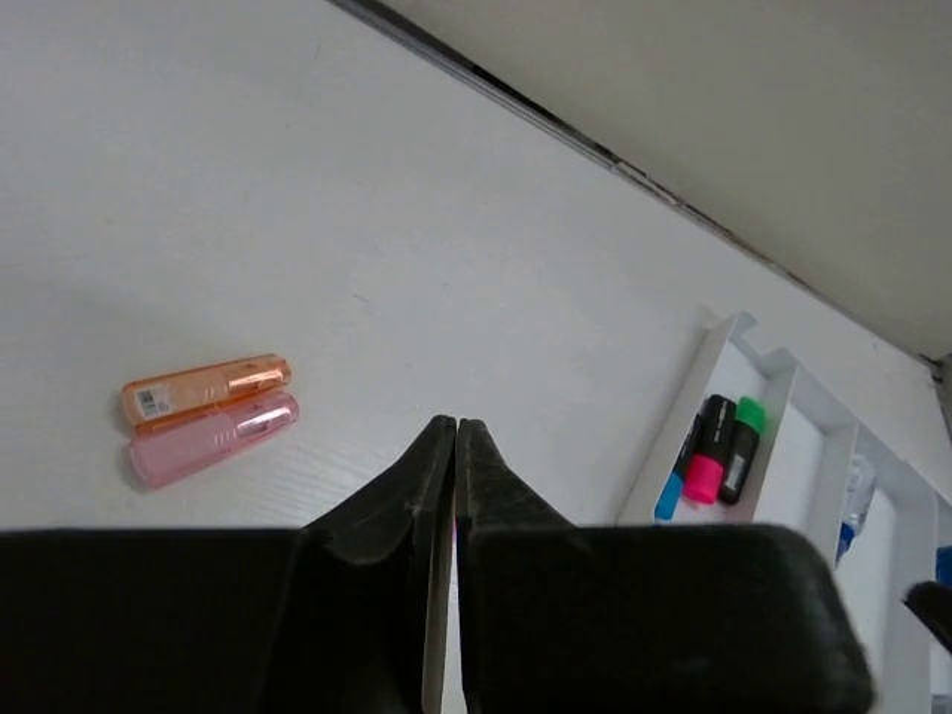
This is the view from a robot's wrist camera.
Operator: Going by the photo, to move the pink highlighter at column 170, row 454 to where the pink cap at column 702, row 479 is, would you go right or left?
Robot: right
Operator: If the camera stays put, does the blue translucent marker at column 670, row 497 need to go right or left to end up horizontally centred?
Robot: left
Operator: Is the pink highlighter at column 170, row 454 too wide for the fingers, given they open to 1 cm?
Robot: yep
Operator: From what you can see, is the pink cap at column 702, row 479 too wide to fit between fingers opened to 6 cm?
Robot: nope
